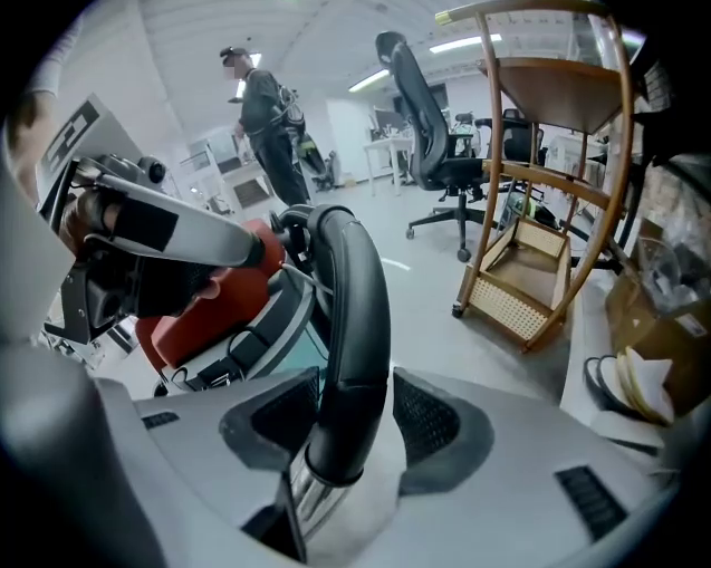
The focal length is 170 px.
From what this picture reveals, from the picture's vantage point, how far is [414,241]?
3.249ft

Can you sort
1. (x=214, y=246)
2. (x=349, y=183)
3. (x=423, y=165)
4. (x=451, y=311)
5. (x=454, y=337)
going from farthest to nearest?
(x=349, y=183) > (x=423, y=165) > (x=451, y=311) > (x=454, y=337) > (x=214, y=246)

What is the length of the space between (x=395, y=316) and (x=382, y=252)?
476mm

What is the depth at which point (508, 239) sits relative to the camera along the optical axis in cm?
61.8

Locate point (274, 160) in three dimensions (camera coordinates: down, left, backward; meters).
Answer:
(-0.897, 0.584, -0.988)

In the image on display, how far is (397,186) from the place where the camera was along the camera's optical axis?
2.091m

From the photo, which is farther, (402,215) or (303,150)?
(402,215)

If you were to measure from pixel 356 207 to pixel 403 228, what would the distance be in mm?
1064

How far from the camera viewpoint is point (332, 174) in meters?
3.925

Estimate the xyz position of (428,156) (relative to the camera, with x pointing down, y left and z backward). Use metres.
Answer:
(-0.574, -0.328, -0.624)

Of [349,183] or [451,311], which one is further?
[349,183]

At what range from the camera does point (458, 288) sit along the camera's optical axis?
616 millimetres

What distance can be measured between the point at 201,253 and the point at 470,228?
132.5 centimetres

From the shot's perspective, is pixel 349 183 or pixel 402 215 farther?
pixel 349 183

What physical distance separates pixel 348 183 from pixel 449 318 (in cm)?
443.7

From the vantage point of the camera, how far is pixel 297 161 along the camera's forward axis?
1162 millimetres

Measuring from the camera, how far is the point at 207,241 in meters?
0.064

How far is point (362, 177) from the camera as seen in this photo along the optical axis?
4222mm

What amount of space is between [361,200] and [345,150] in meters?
2.566

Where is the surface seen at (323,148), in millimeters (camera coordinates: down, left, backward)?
(-3552, 838, -3707)

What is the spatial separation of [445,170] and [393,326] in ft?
2.308

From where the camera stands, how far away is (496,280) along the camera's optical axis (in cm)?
36.4

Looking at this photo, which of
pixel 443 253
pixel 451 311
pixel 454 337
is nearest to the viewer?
pixel 454 337
